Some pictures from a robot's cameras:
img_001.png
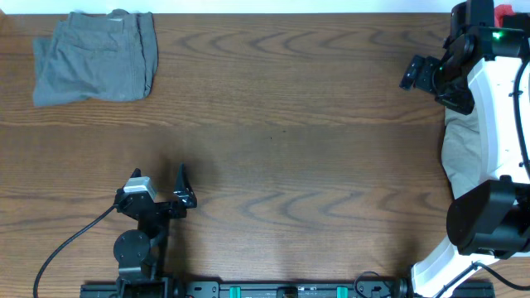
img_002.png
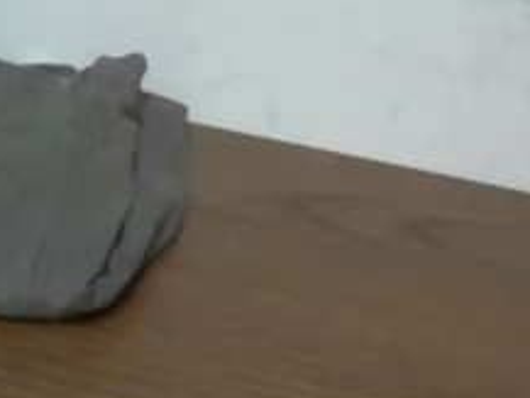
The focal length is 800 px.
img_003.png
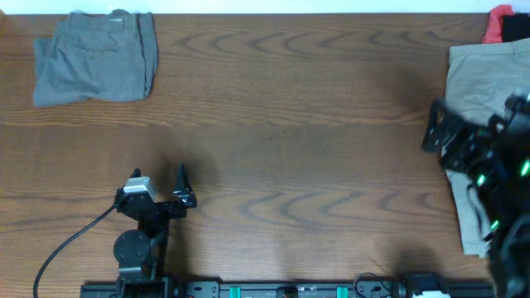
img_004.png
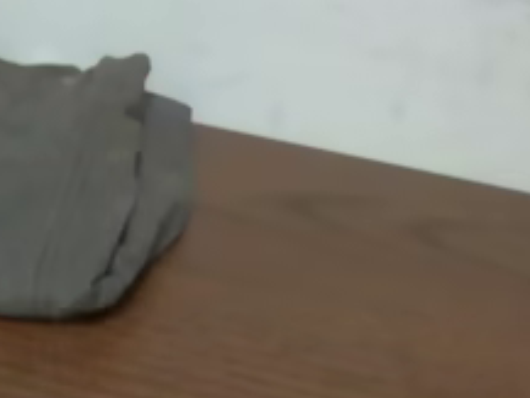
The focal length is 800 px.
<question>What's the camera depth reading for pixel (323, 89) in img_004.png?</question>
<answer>23in</answer>
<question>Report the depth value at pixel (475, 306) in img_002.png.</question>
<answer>18in</answer>
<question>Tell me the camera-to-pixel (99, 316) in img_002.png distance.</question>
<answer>15in</answer>
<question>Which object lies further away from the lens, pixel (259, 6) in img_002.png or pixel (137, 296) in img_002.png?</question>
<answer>pixel (259, 6) in img_002.png</answer>
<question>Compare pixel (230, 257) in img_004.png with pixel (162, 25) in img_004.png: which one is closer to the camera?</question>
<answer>pixel (230, 257) in img_004.png</answer>
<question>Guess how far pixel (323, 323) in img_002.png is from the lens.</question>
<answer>16in</answer>
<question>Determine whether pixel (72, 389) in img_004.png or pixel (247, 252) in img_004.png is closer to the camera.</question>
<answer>pixel (72, 389) in img_004.png</answer>
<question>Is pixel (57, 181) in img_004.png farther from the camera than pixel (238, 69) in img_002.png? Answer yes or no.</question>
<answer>no</answer>
